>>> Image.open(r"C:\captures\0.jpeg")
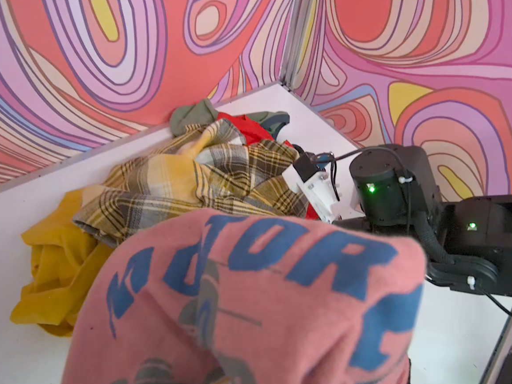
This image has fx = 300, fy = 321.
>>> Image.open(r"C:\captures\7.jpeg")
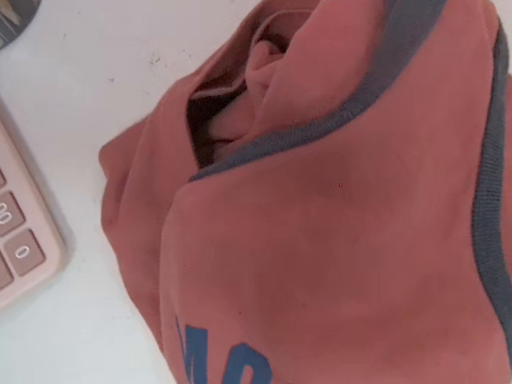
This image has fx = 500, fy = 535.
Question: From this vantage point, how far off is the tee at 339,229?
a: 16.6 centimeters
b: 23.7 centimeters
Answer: a

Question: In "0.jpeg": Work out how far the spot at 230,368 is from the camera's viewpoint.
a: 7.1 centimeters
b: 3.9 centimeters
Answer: a

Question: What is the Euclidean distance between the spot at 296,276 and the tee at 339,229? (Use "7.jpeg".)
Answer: 2.1 centimeters

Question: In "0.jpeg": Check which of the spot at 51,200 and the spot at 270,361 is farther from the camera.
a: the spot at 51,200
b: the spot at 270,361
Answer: a

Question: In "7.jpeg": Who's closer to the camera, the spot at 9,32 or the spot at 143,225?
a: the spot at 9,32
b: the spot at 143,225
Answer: b

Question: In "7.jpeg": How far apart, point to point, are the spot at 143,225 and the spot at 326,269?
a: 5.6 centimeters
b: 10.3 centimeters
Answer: b

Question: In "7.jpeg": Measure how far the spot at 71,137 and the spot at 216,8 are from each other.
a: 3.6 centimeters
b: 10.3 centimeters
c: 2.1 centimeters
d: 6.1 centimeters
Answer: b

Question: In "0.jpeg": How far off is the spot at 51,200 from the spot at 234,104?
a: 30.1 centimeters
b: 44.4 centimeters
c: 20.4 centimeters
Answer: b

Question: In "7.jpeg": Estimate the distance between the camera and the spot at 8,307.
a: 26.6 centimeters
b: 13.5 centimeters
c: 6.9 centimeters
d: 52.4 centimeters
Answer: a

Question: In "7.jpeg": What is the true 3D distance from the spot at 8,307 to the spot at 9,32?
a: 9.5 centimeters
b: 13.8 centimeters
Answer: b

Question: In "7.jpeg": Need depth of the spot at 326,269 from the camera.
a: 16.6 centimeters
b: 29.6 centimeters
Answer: a

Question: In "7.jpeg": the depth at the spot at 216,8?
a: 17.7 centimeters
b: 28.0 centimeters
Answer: b

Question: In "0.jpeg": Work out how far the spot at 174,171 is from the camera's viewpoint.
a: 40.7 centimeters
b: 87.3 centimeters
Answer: a

